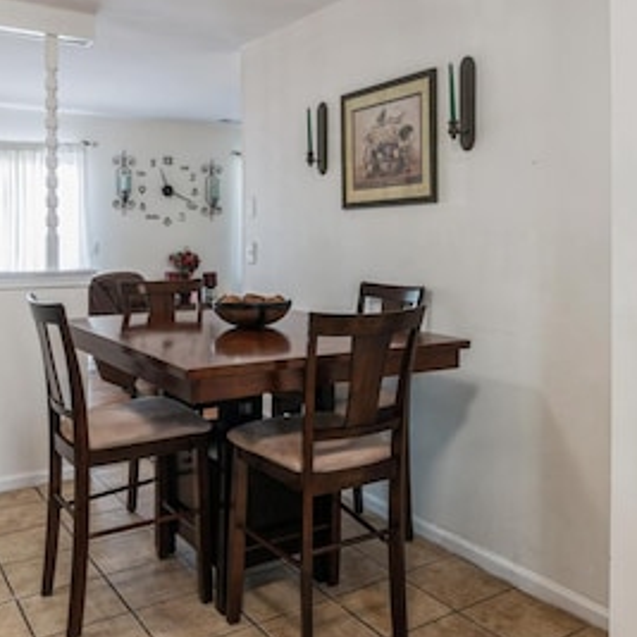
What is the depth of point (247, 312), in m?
2.46
